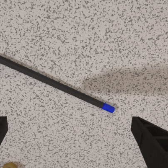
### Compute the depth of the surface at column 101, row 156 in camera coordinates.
23.1 cm.

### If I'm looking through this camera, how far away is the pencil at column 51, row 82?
18.5 cm.

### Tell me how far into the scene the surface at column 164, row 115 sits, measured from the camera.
21.9 cm.

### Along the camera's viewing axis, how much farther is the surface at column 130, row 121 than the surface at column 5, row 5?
5.4 cm.

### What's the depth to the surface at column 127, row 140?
22.6 cm.

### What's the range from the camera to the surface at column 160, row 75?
20.1 cm.

